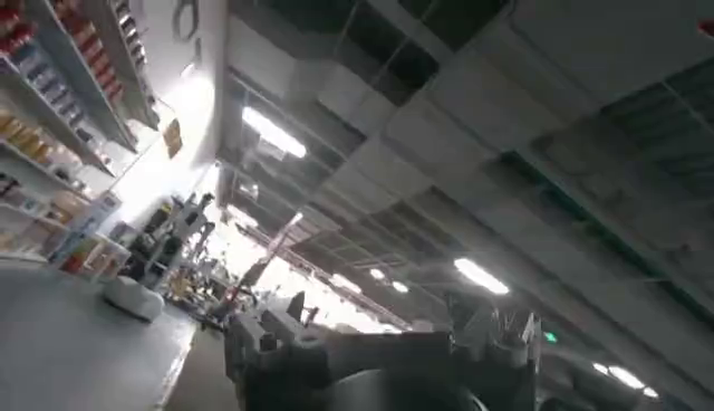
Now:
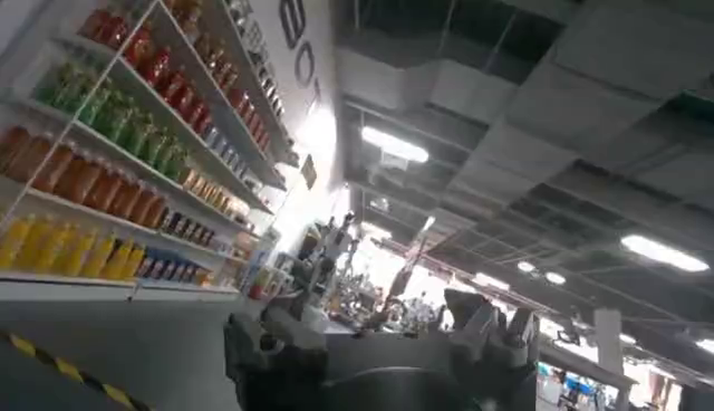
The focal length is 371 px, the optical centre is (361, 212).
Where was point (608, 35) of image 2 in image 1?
[472, 84]
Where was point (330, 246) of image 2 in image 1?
[181, 224]
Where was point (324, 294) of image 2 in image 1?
[164, 275]
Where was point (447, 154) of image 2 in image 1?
[324, 155]
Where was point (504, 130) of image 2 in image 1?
[379, 145]
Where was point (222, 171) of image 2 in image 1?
[42, 109]
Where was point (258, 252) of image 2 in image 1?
[85, 218]
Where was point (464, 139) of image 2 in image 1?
[342, 144]
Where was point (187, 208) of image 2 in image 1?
out of view
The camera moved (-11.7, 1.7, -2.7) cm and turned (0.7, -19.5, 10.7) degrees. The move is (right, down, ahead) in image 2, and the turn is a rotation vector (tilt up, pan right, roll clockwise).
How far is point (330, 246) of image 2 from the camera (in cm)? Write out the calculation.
In image 1: (181, 224)
Lens distortion: small
Corrected for the turn = (181, 224) rotated by (-0.7, 19.5, -10.7) degrees = (324, 246)
Shift in x = 324 - 330 = -6 px, too small to triangulate
Depth by eye ≈ 595.7 cm
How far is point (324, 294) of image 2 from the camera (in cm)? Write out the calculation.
In image 1: (164, 275)
Lens distortion: small
Corrected for the turn = (164, 275) rotated by (-0.7, 19.5, -10.7) degrees = (318, 294)
Shift in x = 318 - 324 = -6 px, too small to triangulate
Depth by eye ≈ 601.3 cm
